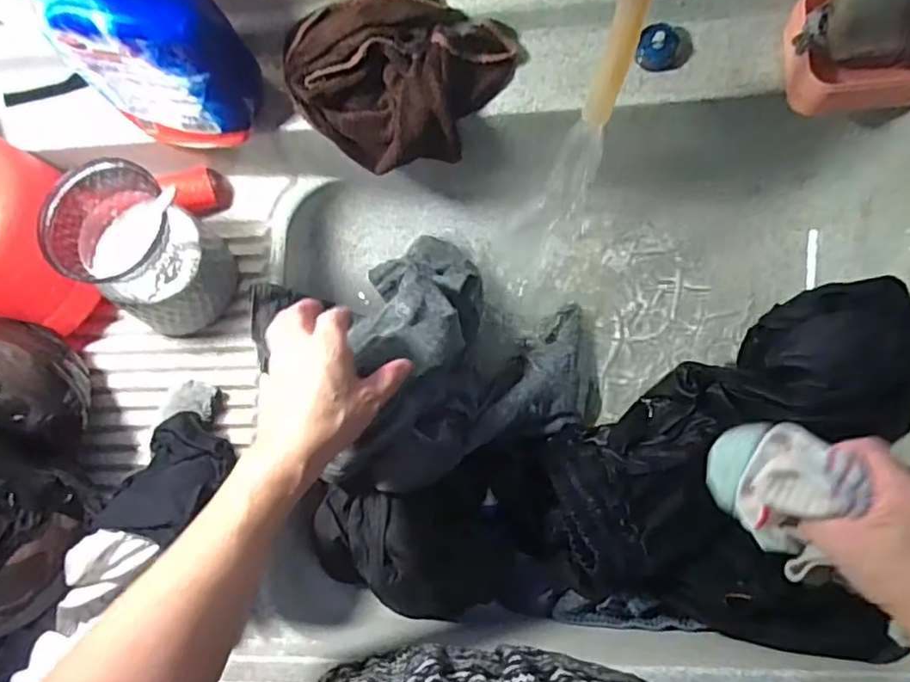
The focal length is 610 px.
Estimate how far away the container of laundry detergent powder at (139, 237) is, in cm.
52.8
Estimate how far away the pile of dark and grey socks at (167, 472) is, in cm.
50.3
